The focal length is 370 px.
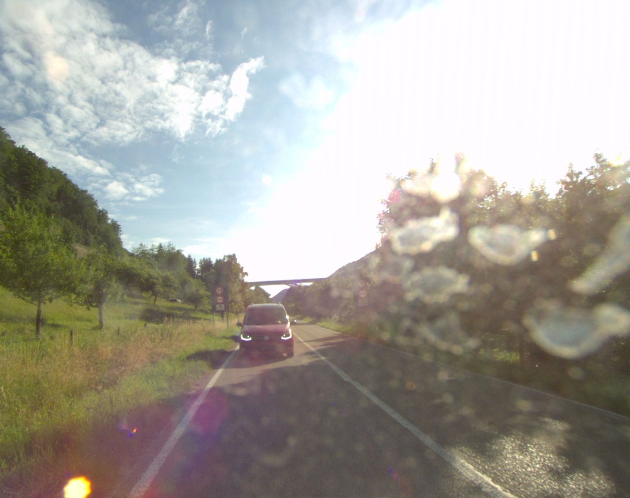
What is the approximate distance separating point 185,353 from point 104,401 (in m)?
6.38

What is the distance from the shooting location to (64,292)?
1462 centimetres

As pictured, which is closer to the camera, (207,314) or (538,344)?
(538,344)

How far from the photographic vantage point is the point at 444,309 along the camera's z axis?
55.6 ft

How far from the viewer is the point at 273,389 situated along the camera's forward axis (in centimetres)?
728

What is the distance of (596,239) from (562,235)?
588 mm

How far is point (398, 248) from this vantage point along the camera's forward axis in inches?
631

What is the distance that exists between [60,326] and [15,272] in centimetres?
970

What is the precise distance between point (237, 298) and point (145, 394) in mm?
40979

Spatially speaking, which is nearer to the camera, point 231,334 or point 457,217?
point 457,217

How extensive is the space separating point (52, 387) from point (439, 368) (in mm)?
9031

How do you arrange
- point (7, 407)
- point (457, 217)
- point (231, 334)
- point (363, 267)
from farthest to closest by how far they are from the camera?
point (363, 267) → point (231, 334) → point (457, 217) → point (7, 407)

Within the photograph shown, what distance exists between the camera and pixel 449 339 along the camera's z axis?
1828cm

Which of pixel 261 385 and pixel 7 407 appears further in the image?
pixel 261 385

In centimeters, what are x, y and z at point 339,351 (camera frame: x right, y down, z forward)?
(85, 386, 1370)

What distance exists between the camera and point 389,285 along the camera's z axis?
17.9 m

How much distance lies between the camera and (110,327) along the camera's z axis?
25197mm

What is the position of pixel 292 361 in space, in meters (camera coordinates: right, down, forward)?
(-0.74, 3.56, 11.38)

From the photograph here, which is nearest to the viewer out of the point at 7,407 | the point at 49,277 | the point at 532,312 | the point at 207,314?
the point at 7,407

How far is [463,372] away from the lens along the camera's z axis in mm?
9277

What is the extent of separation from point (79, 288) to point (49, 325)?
8736mm

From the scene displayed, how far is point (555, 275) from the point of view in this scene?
9.67 metres

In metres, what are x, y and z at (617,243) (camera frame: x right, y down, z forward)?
(5.77, 0.01, 8.30)
